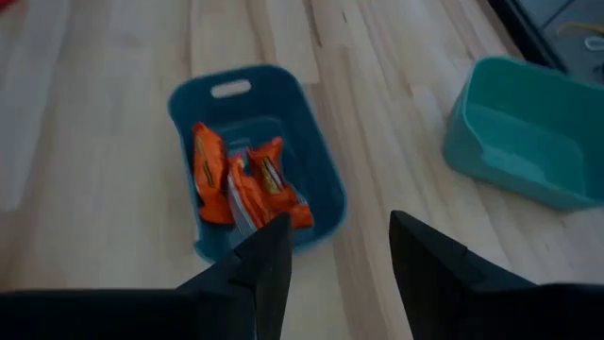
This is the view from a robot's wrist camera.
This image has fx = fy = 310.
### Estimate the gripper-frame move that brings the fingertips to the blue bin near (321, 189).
right: 2 mm, then down: 42 mm, then forward: 126 mm

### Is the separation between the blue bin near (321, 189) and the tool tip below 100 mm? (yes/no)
no

